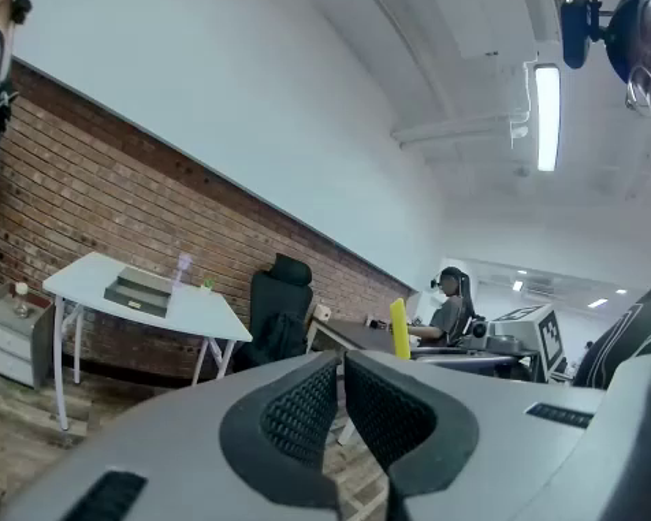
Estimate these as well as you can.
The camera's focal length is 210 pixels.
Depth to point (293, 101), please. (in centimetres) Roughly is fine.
116 centimetres.

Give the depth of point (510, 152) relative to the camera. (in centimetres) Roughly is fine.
164 centimetres.

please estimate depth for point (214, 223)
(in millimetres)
1156 millimetres.

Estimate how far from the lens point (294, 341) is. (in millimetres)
1256 millimetres.

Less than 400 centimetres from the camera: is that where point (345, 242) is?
Yes.

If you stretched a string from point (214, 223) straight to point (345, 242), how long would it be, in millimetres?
1002 millimetres.

